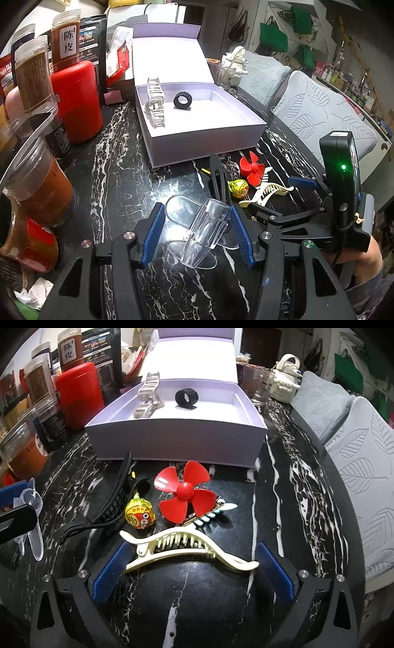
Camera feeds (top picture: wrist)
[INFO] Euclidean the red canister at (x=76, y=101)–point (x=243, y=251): 11.9 inches
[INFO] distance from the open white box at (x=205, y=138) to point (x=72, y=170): 9.2 inches
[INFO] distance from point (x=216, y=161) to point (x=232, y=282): 6.3 inches
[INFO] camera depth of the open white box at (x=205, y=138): 8.9 inches
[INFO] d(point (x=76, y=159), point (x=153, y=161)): 6.2 inches
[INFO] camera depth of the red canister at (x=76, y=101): 7.1 inches
